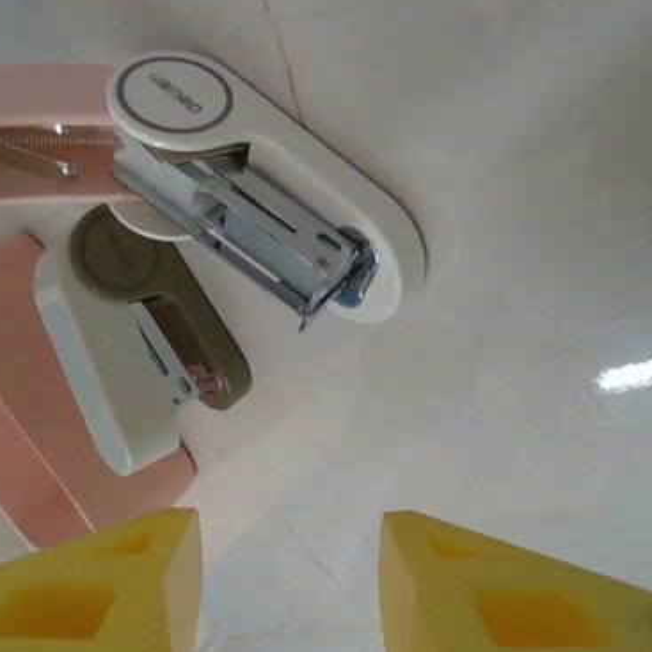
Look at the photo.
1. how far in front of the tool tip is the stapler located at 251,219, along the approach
0.047 metres
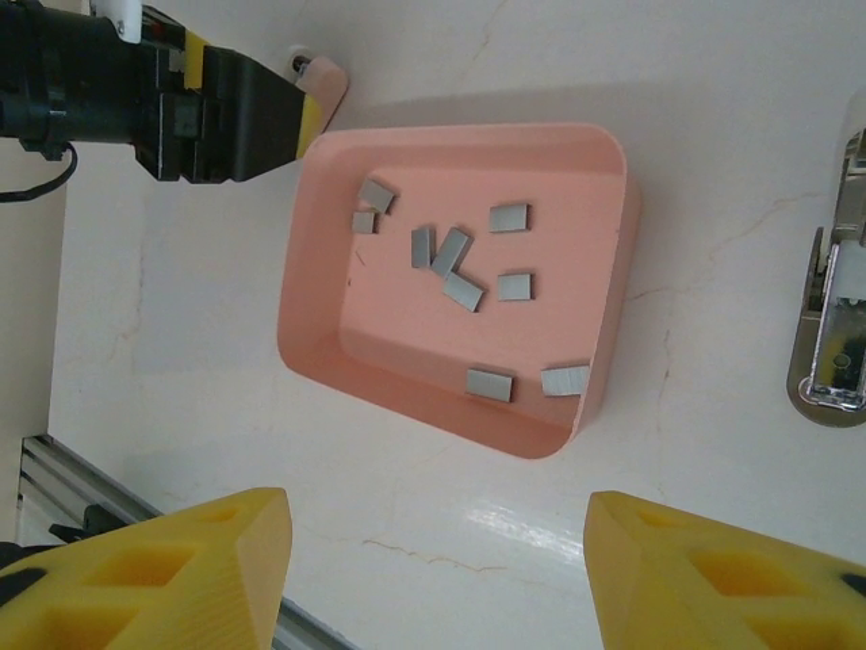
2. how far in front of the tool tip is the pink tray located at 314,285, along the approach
0.217 metres
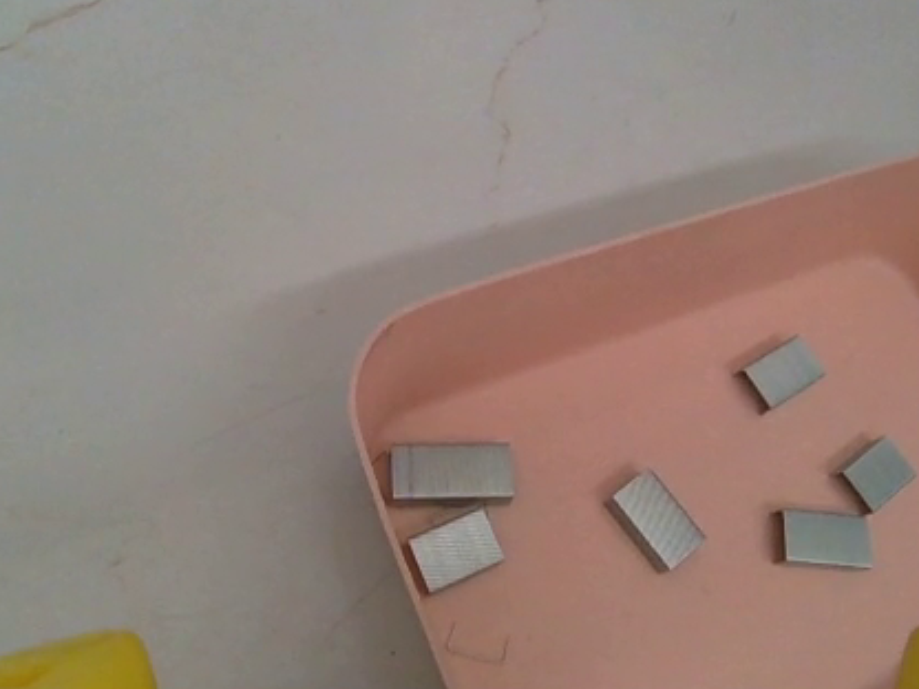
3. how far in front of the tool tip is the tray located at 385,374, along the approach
0.081 metres
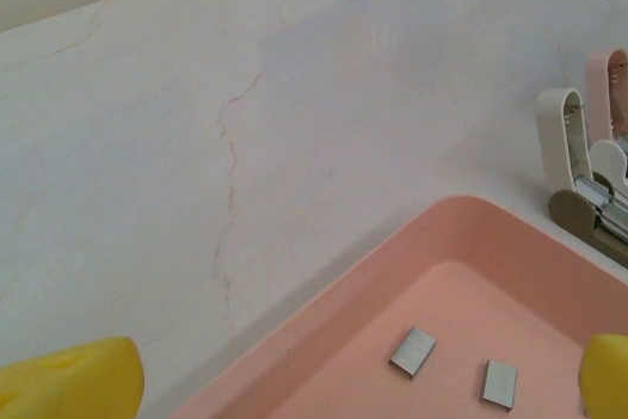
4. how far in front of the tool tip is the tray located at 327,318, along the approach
0.079 metres
